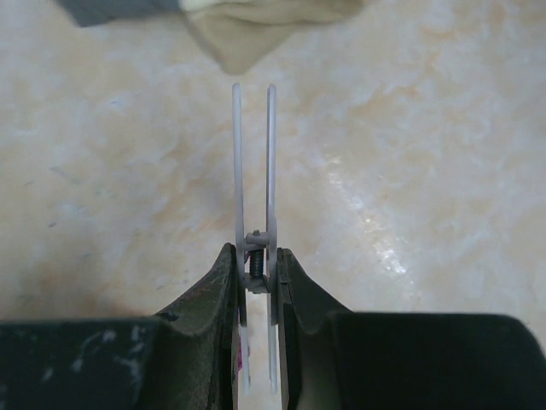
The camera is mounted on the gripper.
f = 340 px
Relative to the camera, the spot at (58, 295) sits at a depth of 25cm.
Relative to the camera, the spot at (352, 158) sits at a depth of 25cm.
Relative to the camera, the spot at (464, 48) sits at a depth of 24cm.
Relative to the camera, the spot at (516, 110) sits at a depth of 24cm.
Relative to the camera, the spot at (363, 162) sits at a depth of 25cm.
